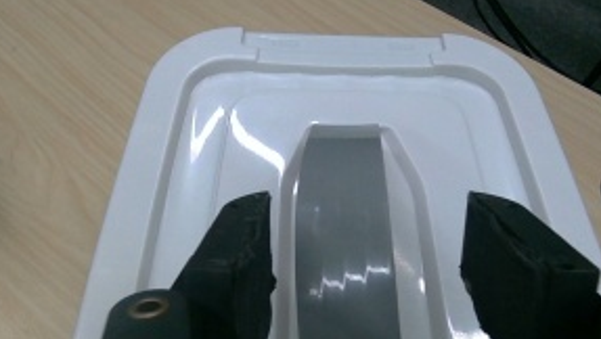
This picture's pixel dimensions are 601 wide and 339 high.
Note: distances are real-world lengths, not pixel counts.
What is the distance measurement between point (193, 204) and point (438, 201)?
6.26 inches

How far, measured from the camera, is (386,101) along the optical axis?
0.342 metres

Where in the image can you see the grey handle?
[352,260]

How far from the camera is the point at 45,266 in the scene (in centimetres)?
28.8

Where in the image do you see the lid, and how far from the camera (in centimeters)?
[189, 134], 32.0 centimeters

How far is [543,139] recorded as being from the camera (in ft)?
1.006

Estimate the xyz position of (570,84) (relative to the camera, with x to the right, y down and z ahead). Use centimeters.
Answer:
(23.5, -7.4, 38.4)

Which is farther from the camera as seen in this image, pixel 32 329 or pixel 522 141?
pixel 522 141

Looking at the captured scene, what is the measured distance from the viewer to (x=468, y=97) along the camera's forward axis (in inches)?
13.58

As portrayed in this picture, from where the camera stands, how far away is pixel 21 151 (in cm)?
33.7

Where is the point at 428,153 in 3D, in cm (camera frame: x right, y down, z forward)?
(9.0, -1.1, 31.7)

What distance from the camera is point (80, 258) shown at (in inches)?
11.44

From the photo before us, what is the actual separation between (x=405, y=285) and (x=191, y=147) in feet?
0.548

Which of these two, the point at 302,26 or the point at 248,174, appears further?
the point at 302,26

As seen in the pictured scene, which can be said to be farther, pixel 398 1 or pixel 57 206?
pixel 398 1

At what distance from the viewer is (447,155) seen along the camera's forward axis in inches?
12.47

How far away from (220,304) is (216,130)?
0.260m

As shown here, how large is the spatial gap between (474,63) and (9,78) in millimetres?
364

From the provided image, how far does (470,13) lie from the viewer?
146.1 centimetres
